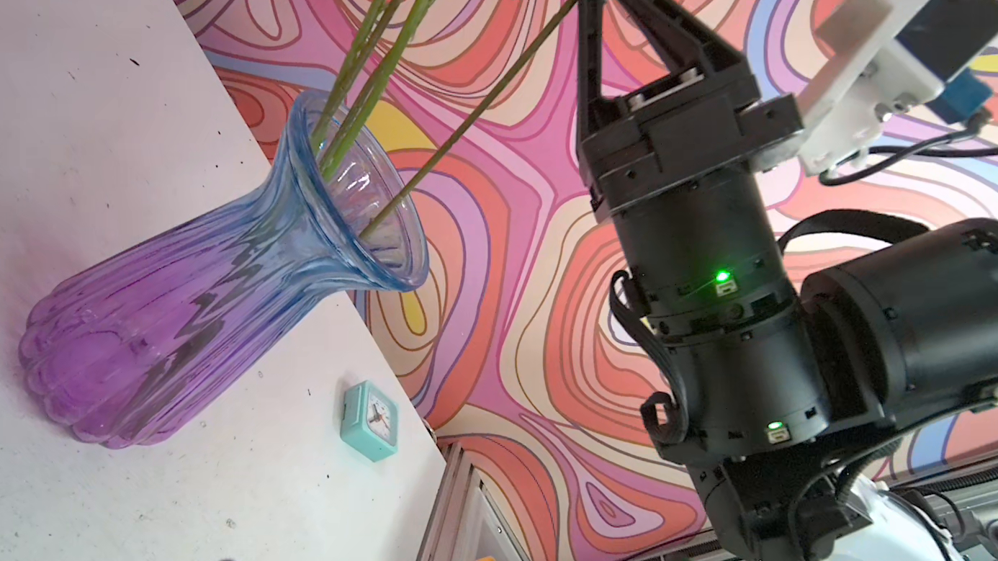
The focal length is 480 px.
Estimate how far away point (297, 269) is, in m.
0.23
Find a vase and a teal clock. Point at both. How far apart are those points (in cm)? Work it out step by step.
Vase: pixel (140, 338), depth: about 24.7 cm
Teal clock: pixel (371, 413), depth: about 50.9 cm
Gap in the image plane: about 11.7 cm
Depth gap = 50.9 - 24.7 = 26.2 cm
Distance = sqrt(gap in the image plane^2 + depth gap^2) = sqrt(11.7^2 + 26.2^2) = 28.7 cm
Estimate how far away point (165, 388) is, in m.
0.26
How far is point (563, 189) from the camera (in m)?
0.59
